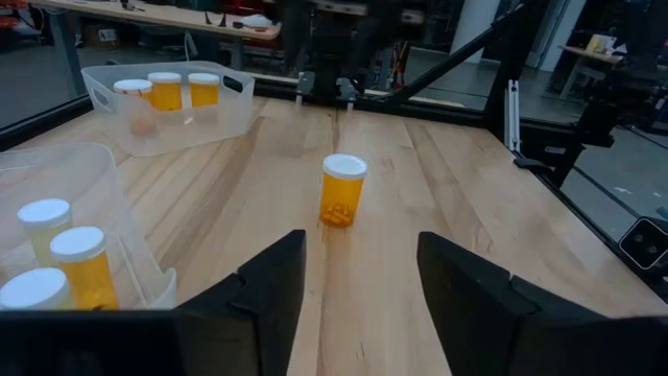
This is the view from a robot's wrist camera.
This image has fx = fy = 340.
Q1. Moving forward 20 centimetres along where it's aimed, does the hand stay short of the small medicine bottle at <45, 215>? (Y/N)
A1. N

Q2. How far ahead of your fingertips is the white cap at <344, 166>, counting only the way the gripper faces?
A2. 22.4 centimetres

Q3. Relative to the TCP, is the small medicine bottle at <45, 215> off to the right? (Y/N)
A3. N

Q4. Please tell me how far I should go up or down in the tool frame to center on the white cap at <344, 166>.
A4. down 3.5 centimetres

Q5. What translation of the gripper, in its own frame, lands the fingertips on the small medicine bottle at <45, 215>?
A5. left 19.8 centimetres, down 3.3 centimetres and forward 9.9 centimetres

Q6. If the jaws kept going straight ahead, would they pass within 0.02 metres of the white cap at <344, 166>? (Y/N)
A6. N

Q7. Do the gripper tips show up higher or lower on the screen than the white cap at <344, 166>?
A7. lower

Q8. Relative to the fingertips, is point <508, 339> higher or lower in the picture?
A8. lower

